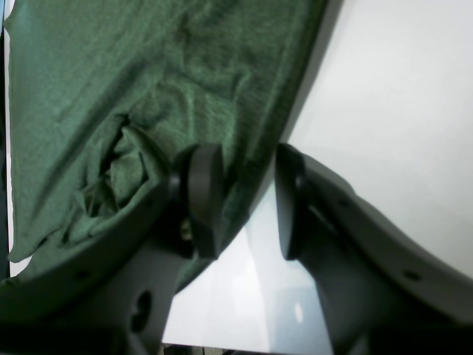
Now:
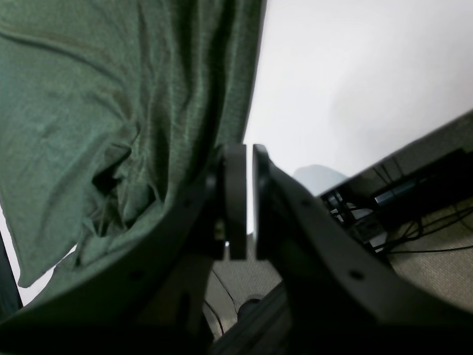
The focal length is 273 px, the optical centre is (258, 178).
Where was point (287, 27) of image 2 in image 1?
[320, 99]
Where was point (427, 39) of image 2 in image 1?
out of view
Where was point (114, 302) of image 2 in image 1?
on the gripper
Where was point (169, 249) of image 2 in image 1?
on the gripper
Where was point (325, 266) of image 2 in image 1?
on the gripper
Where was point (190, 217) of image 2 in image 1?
on the gripper
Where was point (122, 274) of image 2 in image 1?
on the gripper
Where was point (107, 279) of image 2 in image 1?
on the gripper
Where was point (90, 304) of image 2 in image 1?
on the gripper
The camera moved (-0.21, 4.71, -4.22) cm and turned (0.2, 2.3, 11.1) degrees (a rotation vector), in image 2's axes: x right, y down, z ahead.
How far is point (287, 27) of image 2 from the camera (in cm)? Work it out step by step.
Match in image 1: (320, 99)
Lens distortion: small
Without the rotation = (320, 99) rotated by (-0.2, -2.3, -11.1) degrees = (293, 91)
Disparity in y = 91 − 27 = 64 px
Pixels from centre = 91 − 178 = -87 px
Depth = (focal length × move down − pixels from centre × move ahead) ÷ disparity = (273 × 4.71 − (-87) × (-4.22)) ÷ 64 = (1285.83 − 367.14) ÷ 64 = 918.69 ÷ 64 = 14.4 cm
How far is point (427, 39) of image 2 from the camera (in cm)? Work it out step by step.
Match in image 1: out of view, so can't triangulate
Depth by eye ≈ 10.9 cm
